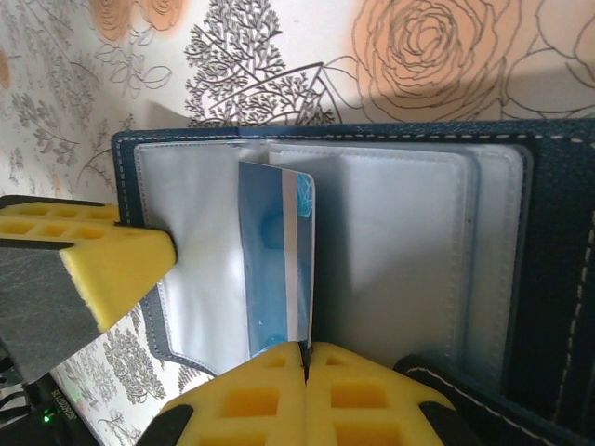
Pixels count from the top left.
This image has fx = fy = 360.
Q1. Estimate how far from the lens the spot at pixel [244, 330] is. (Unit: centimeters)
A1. 13.1 centimeters

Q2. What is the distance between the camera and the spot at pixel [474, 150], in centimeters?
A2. 7.0 centimeters

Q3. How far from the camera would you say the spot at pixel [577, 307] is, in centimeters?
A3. 6.0 centimeters

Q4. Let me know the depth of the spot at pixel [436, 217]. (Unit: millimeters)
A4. 76 millimeters

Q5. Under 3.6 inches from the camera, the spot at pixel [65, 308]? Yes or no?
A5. no

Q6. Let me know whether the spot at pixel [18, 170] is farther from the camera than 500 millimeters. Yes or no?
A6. no

